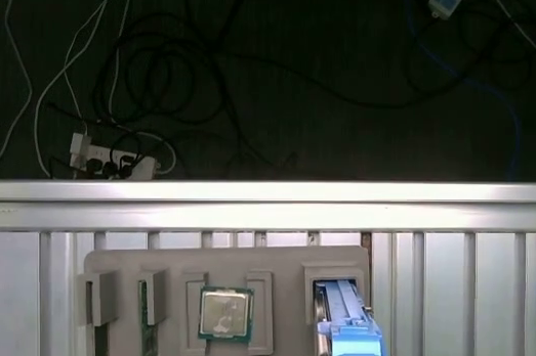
**What width must the gripper clear to close on the processor chip? (in centimetres) Just the number.**
3.6

**What's the camera depth reading for the processor chip? (in centimetres) Just the number.**
28.1

